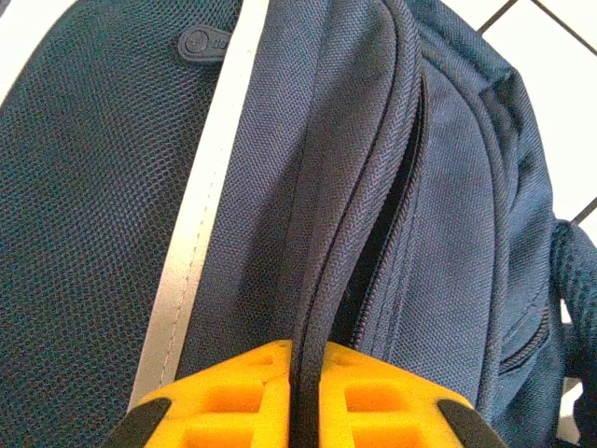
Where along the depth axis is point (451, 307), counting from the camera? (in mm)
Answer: 112 mm
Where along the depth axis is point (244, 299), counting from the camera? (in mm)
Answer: 109 mm
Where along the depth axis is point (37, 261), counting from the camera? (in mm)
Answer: 121 mm
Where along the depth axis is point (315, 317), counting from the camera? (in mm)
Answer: 78 mm
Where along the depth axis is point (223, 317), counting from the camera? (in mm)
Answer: 108 mm
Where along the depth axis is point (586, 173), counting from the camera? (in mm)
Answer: 179 mm
